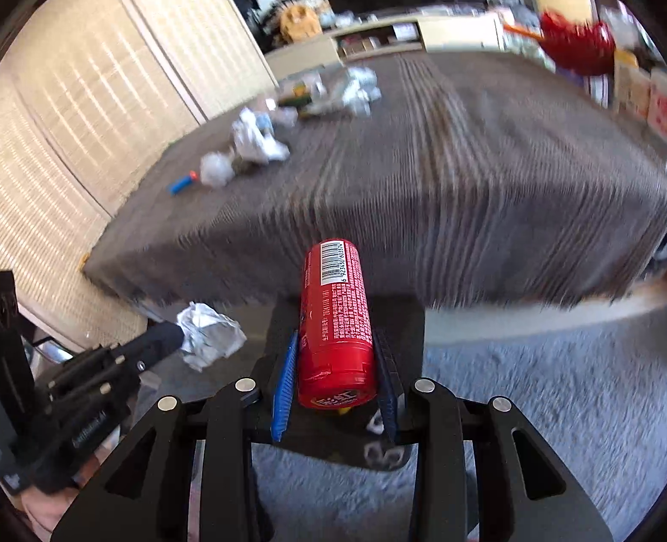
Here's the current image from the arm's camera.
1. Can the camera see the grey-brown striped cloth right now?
yes
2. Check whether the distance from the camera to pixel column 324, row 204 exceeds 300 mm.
no
